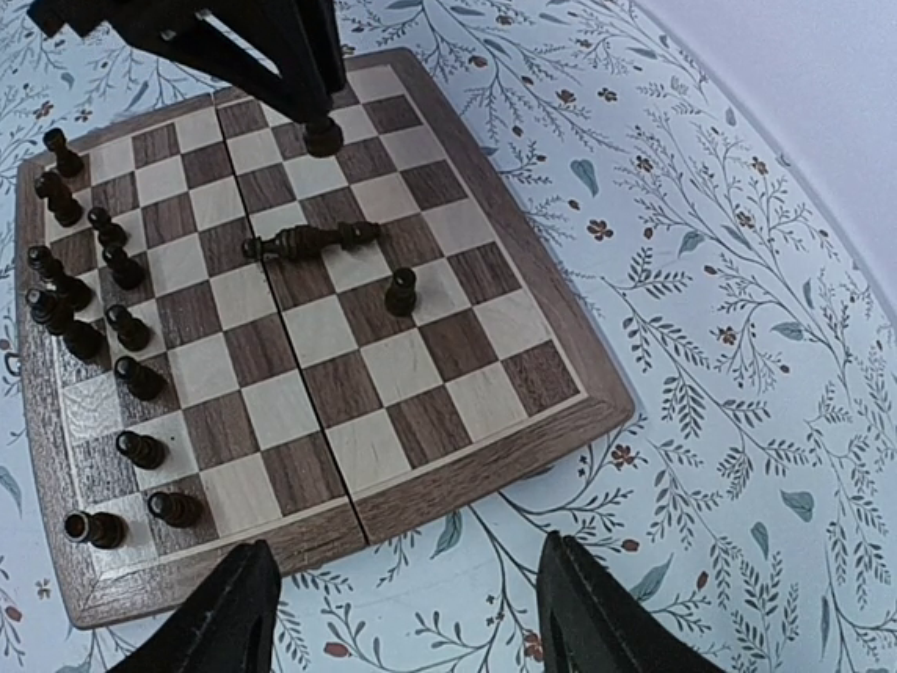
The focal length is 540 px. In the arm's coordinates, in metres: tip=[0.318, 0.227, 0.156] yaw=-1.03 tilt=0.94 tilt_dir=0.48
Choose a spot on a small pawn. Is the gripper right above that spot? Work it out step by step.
Small pawn: pixel (129, 272)
Going straight down, the gripper lands at: (376, 562)
Gap right in the picture ≈ -0.126 m
Gap up in the picture ≈ 0.130 m
Picture right, in the arm's axes = (cos(yaw), sin(yaw)) = (cos(-1.03), sin(-1.03)) = (0.515, -0.857)
Picture up, in the arm's axes = (-sin(yaw), cos(yaw)) = (0.857, 0.515)
Move = gap right × picture right + gap up × picture up = -0.126 × (0.515, -0.857) + 0.130 × (0.857, 0.515) = (0.047, 0.175) m
Goal = tip + move = (0.318, 0.227) + (0.047, 0.175) = (0.365, 0.402) m
Distance to move = √(0.047² + 0.175²) = 0.181 m
Lined up (within 0.02 m)? 0.181 ≥ 0.02, so no
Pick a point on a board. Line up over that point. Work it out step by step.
Board: pixel (326, 422)
Going straight down, the gripper lands at: (376, 562)
Gap right in the picture ≈ -0.022 m
Gap up in the picture ≈ 0.061 m
Picture right, in the arm's axes = (cos(yaw), sin(yaw)) = (cos(-1.03), sin(-1.03)) = (0.515, -0.857)
Picture up, in the arm's axes = (-sin(yaw), cos(yaw)) = (0.857, 0.515)
Move = gap right × picture right + gap up × picture up = -0.022 × (0.515, -0.857) + 0.061 × (0.857, 0.515) = (0.041, 0.050) m
Goal = tip + move = (0.318, 0.227) + (0.041, 0.050) = (0.359, 0.277) m
Distance to move = √(0.041² + 0.050²) = 0.065 m
Lined up before moving (within 0.02 m)? 0.065 ≥ 0.02, so no
